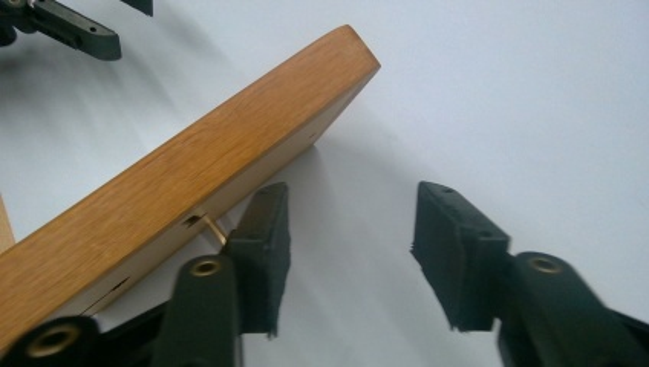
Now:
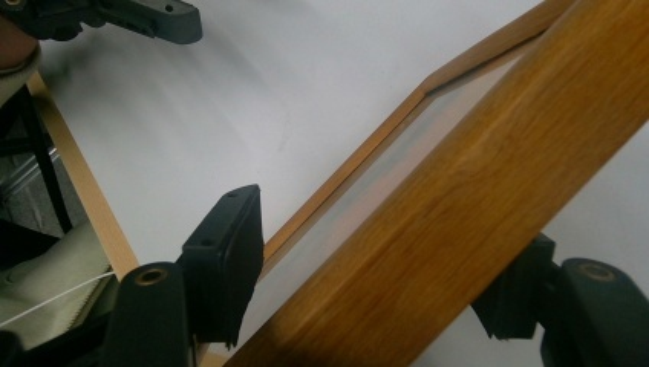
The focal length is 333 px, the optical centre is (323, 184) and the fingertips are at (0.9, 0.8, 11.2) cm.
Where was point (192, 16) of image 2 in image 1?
[112, 38]
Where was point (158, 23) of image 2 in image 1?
[82, 39]
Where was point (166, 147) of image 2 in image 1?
[75, 152]
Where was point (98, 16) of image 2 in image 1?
[30, 24]
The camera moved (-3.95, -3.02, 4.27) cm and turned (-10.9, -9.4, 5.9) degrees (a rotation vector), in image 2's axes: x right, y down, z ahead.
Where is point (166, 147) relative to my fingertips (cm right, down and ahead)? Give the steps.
Same point in image 1: (75, 152)
Lens distortion: small
Without the rotation = (75, 152) rotated by (10.9, 9.4, -5.9) degrees = (141, 114)
Shift in y = 114 − 147 = -33 px
Pixels from centre = 114 − 184 = -70 px
Depth = (focal length × move down − pixels from centre × move ahead) ÷ shift = (333 × (-3.02) − (-70) × 4.27) ÷ (-33) = (-1005.66 − (-298.9)) ÷ (-33) = -706.76 ÷ (-33) = 21.4 cm
Right of the camera = (x − centre x) × depth ÷ focal length = (166 − 323) × 21.4 ÷ 333 = -10.1 cm
Down from the camera = (y − centre y) × depth ÷ focal length = (147 − 184) × 21.4 ÷ 333 = -2.4 cm
Offset = (right, down, depth) − fingertips = (-10.1, -2.4, 21.4) − (0.9, 0.8, 11.2) = (-11.0, -3.2, 10.2) cm
Is that point where the fingertips would close? no
